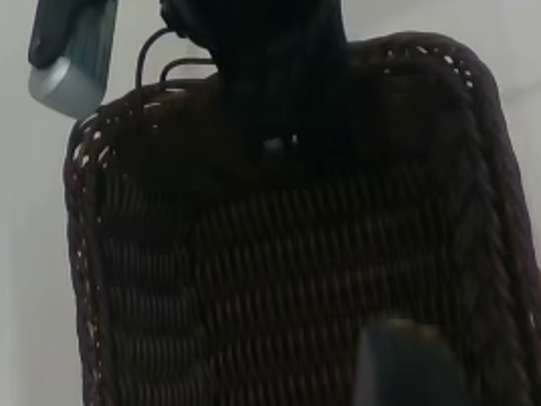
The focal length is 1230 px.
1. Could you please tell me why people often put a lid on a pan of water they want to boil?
A lid keeps the heat in, so the water boils sooner.
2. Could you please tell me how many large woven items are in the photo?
There appears to be one large woven item.
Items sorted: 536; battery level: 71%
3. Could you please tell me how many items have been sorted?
536 items
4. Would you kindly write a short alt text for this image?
A dim, slightly blurry view of a dark woven basket against a pale surface, with dark shapes at the edges.
5. Tell me if the black basket at (277, 358) is beyond 1100mm from the camera.
No
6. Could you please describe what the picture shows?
The picture shows a dark, woven, basket-like object with rounded corners on a pale surface, with a dark shape at the top, a grey-tipped object at the upper left and a blurry dark shape near the bottom.
